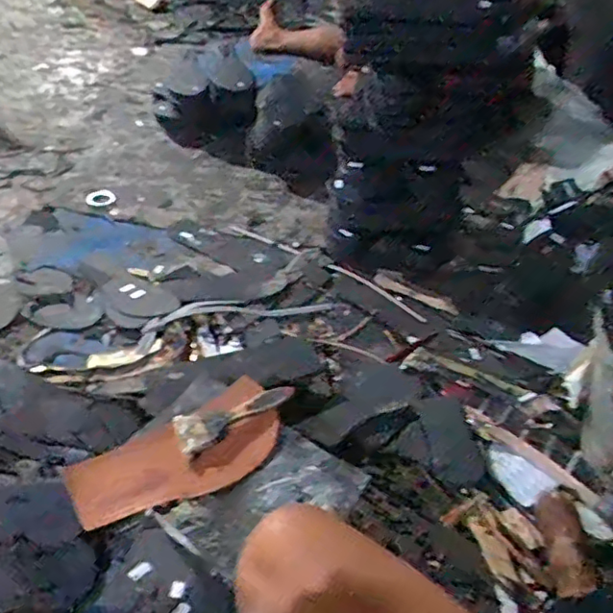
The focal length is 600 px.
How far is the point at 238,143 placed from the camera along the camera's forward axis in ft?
4.78

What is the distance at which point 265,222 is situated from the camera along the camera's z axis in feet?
4.09

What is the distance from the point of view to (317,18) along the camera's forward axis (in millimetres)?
2224

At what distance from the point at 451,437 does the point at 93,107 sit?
1289 millimetres

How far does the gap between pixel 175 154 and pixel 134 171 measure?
0.368ft

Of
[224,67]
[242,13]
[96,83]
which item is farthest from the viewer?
[242,13]

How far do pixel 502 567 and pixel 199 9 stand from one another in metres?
2.38

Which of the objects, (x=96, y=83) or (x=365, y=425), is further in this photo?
(x=96, y=83)

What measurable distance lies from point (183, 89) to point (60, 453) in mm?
1016

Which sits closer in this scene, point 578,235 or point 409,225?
point 578,235

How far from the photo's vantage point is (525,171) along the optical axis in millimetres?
1258

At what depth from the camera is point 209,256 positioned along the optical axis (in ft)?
3.80

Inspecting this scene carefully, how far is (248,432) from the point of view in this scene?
715 mm

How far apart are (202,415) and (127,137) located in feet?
3.25

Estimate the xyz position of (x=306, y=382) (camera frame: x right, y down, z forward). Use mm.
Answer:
(1, 117, 926)

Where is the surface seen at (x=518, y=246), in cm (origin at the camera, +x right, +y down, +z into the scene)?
(40.2, -11.4, 114.7)

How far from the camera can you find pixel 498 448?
0.83 metres

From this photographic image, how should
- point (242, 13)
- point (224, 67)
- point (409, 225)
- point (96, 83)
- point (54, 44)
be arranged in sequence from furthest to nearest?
point (242, 13)
point (54, 44)
point (96, 83)
point (224, 67)
point (409, 225)

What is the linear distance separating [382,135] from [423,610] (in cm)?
76.2

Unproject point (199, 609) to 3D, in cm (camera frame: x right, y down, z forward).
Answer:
(-11.7, 33.2, 66.2)

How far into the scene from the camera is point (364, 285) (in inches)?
43.86

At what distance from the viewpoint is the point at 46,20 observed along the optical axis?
2.16 metres

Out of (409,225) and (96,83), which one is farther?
(96,83)
